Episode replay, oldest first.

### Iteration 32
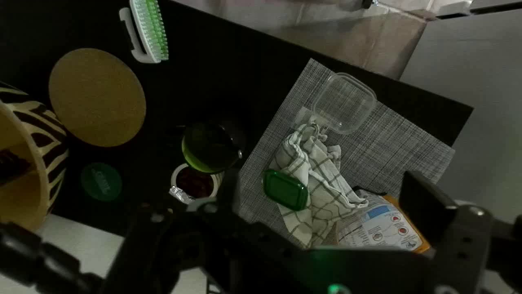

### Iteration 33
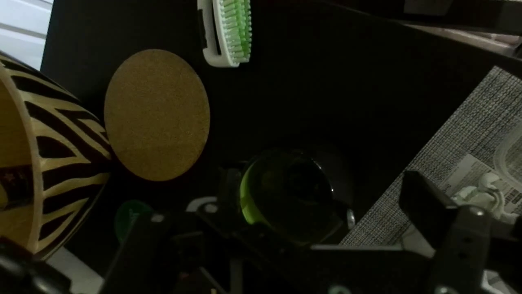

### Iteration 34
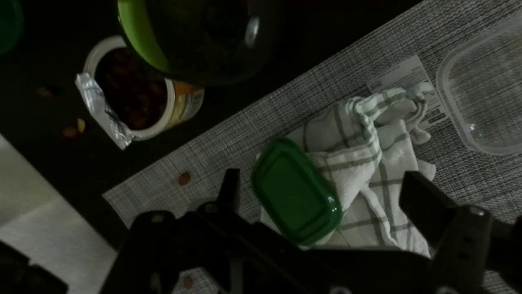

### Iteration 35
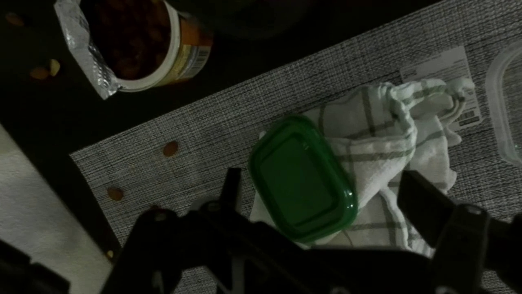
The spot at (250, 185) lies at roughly 279 mm from the camera.
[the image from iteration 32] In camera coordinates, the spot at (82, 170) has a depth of 622 mm.
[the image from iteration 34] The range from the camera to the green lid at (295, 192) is 249 mm.
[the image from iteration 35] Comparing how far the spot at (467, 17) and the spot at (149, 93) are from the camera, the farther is the spot at (149, 93).
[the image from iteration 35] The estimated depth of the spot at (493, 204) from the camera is 240 mm.
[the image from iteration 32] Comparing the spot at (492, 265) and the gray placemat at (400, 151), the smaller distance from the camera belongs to the spot at (492, 265).
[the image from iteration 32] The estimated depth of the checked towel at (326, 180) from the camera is 511 mm.
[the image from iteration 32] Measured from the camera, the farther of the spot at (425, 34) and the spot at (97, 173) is the spot at (425, 34).
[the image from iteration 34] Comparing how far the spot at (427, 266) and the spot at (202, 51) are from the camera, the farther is the spot at (202, 51).
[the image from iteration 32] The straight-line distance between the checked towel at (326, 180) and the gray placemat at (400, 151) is 150 mm.
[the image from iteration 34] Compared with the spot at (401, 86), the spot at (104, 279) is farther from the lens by 112 mm.
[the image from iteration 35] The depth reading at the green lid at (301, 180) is 216 mm.
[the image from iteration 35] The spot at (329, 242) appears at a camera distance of 225 mm.
